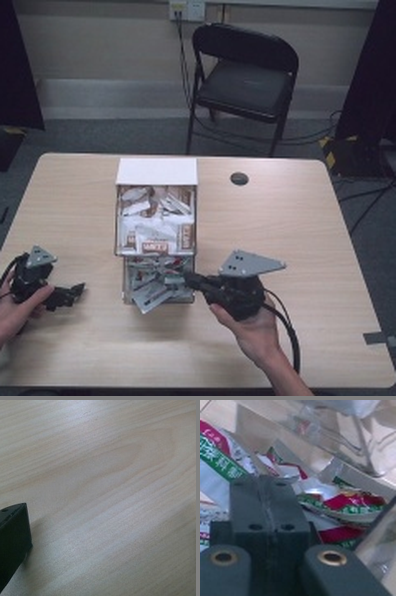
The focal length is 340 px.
The z-distance from the camera to pixel column 214, row 529 is 0.09 m.
Of pixel column 269, row 494 and pixel column 224, row 497, the one in front from the camera's view is pixel column 269, row 494.
Going straight from pixel column 258, row 503 to pixel column 342, row 575 covers 0.04 m.
In this image, the depth of pixel column 295, row 526 is roughly 0.09 m.
Of pixel column 342, row 575 and pixel column 258, row 503, the one sitting further away is pixel column 258, row 503.
Looking through the camera, pixel column 211, row 575 is about 0.06 m away.
The direct distance between pixel column 214, row 529 and pixel column 224, row 497 works out to 0.04 m.
